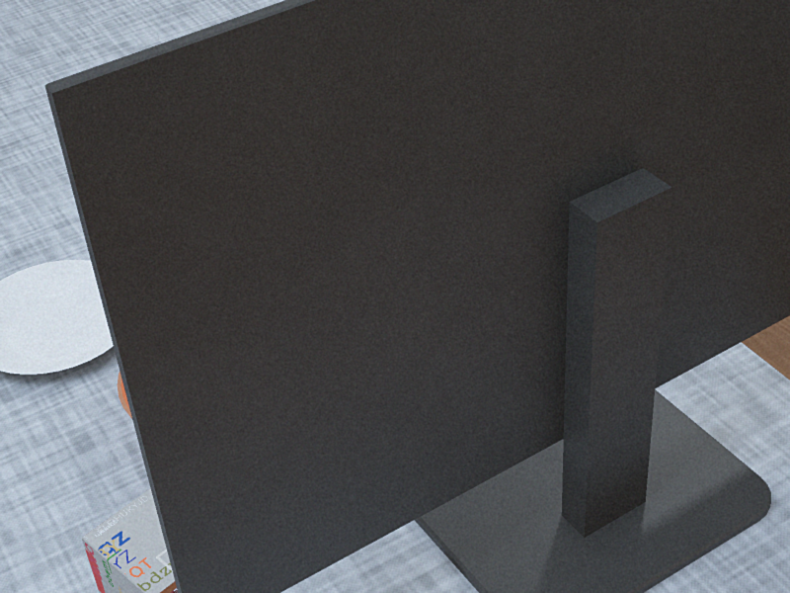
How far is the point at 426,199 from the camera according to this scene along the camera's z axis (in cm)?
70.8

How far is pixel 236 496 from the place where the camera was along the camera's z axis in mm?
747

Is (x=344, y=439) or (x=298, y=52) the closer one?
(x=298, y=52)

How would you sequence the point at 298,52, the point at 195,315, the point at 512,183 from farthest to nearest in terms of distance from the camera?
1. the point at 512,183
2. the point at 195,315
3. the point at 298,52

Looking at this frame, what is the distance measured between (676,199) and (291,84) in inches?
12.06

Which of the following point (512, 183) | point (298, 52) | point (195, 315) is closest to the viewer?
point (298, 52)

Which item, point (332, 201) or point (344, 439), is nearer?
point (332, 201)

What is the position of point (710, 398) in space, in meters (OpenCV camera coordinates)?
(0.243, 0.079, 1.037)

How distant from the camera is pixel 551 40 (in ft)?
2.291

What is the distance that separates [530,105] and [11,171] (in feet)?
2.539

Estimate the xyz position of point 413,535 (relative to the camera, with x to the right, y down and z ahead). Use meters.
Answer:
(0.013, 0.168, 0.951)

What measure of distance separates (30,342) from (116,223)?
1.838 feet

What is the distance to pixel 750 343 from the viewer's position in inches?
86.96

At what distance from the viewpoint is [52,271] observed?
1188 millimetres

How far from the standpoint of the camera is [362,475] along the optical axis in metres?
0.800

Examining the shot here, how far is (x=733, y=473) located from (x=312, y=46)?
506 millimetres

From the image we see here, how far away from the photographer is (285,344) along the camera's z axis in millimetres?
706

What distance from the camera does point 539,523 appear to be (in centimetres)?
93.9

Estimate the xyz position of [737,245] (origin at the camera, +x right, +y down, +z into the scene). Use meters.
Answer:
(0.227, -0.034, 0.893)

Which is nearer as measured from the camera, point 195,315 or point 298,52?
point 298,52

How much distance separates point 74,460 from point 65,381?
0.091 meters

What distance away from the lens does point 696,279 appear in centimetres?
88.7

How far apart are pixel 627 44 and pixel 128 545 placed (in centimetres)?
44.6
